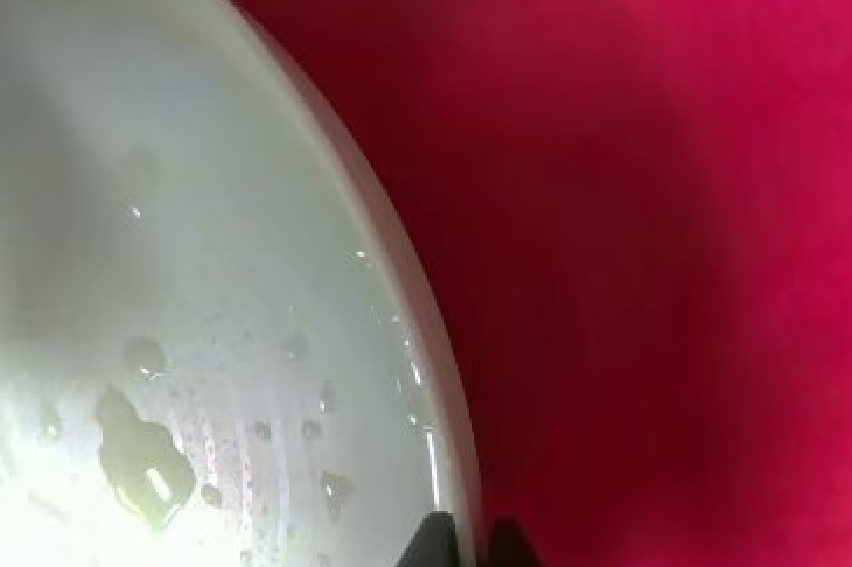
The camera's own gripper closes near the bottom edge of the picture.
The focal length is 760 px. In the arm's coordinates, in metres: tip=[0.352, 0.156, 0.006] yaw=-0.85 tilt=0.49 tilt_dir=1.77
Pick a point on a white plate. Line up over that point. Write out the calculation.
White plate: at (22, 117)
Where the gripper would land: (508, 506)
Error right in the picture ~ -0.085 m
Error up in the picture ~ 0.053 m
Picture right, in the arm's axes = (cos(yaw), sin(yaw)) = (cos(-0.85), sin(-0.85)) = (0.660, -0.751)
Picture up, in the arm's axes = (-sin(yaw), cos(yaw)) = (0.751, 0.660)
Move = error right * picture right + error up * picture up = -0.085 * (0.660, -0.751) + 0.053 * (0.751, 0.660) = (-0.016, 0.099) m
Target = tip + move = (0.352, 0.156) + (-0.016, 0.099) = (0.336, 0.255) m
Distance to move = sqrt((-0.016)**2 + 0.099**2) = 0.100 m
Lined up before the move (within 0.02 m)? 0.100 >= 0.02, so no
